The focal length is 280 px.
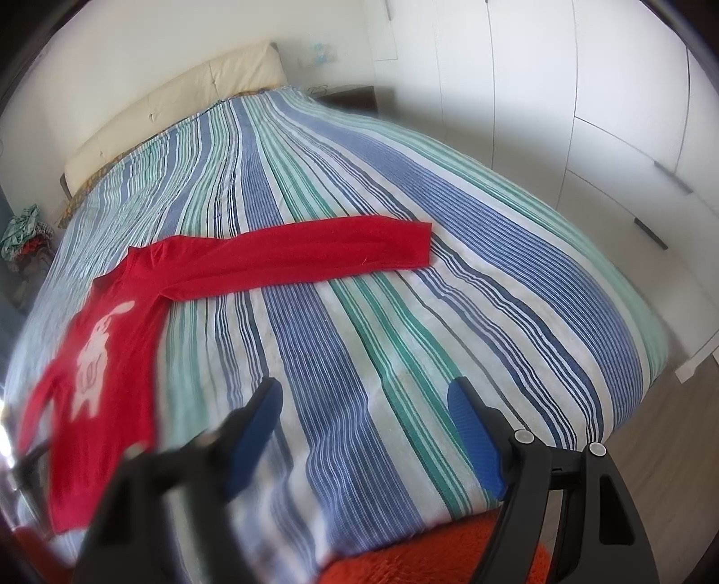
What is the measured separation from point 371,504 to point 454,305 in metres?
0.157

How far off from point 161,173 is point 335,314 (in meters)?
1.314

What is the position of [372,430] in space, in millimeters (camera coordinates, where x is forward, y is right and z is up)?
(160, 6, -74)

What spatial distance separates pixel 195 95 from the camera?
102.7 centimetres

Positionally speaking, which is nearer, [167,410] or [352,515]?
[352,515]

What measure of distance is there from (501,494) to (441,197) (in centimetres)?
31.3

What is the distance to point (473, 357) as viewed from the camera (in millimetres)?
175

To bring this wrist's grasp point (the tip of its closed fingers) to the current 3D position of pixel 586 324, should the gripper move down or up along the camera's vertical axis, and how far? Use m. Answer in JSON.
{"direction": "up", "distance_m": 0.025}

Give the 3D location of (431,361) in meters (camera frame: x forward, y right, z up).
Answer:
(0.185, 0.047, -0.036)

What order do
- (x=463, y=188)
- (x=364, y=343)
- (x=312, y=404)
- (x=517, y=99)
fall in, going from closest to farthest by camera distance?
(x=312, y=404), (x=364, y=343), (x=463, y=188), (x=517, y=99)

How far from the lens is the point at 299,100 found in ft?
3.436

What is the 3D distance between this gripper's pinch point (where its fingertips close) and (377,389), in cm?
6.4

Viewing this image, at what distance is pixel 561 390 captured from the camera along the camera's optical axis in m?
0.140

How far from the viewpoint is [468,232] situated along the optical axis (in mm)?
262

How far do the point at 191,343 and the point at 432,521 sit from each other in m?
0.273

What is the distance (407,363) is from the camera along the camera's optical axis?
19.2 centimetres

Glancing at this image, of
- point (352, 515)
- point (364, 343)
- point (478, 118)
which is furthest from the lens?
point (478, 118)

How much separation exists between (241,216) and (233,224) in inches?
0.79

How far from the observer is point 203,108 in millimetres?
1095

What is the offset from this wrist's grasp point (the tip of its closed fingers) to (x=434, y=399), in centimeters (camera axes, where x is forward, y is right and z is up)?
(3.5, 4.4, -2.0)

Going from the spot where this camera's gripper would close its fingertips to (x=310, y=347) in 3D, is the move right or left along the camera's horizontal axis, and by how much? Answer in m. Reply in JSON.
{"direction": "left", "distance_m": 0.045}

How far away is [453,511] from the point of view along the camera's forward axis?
0.116m

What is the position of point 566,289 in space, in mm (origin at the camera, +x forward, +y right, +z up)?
(174, 158, 15)

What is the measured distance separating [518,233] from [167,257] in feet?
1.595

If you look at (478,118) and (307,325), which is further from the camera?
(478,118)

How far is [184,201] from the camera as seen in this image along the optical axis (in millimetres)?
529

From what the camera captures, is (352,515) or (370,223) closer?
(352,515)
